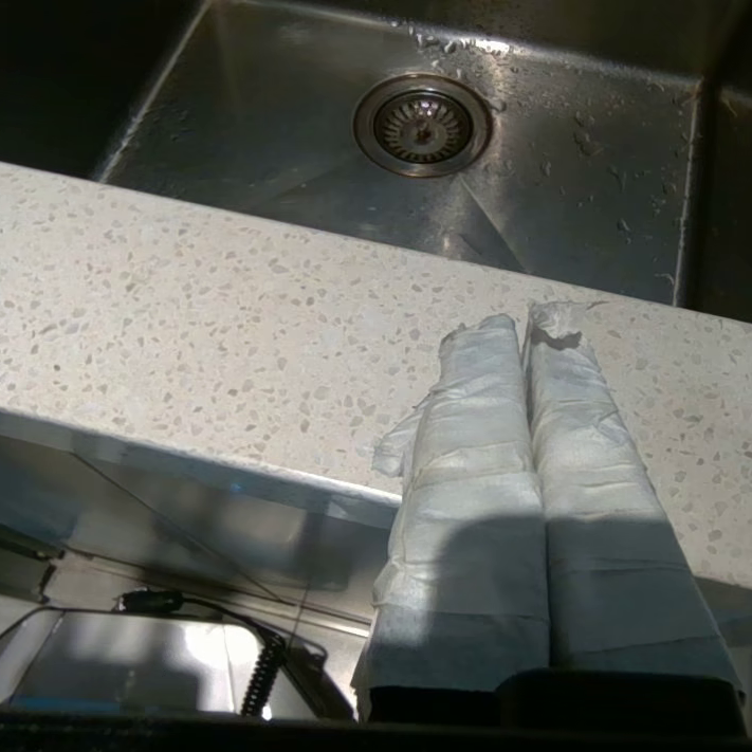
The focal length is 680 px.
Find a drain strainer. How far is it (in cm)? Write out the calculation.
Location: (423, 125)
Opposite edges: (354, 125), (489, 125)
Size in pixels = 489 - 354 = 135 px
Real size ≈ 11.8 cm
Distance from the camera = focal length · real size / size in pixels = 680 · 11.8 / 135 = 59.4 cm
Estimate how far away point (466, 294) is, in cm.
25.0
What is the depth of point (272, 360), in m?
0.235
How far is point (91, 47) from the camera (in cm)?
54.2
